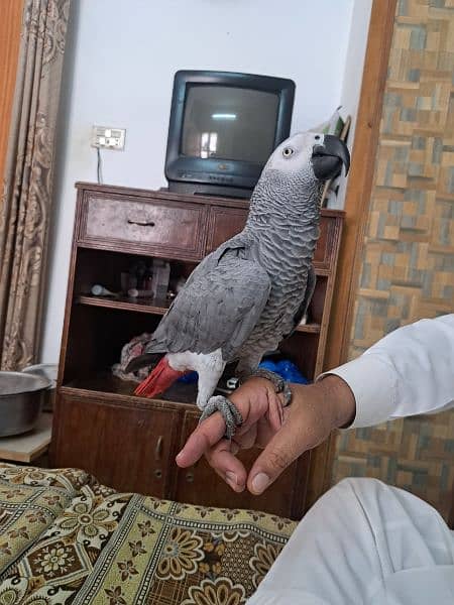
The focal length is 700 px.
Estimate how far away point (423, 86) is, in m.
0.98
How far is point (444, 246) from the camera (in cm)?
99.6
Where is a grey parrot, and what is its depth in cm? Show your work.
Position in the image: (247, 280)
Opposite edges: (153, 395), (332, 138)
Apparent size = sqrt((332 - 153)**2 + (395 - 138)**2) = 313 px
Actual size ~ 31.0 cm
Depth = focal length * actual size / apparent size = 700 * 31.0 / 313 = 69.3 cm
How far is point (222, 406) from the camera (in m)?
0.64
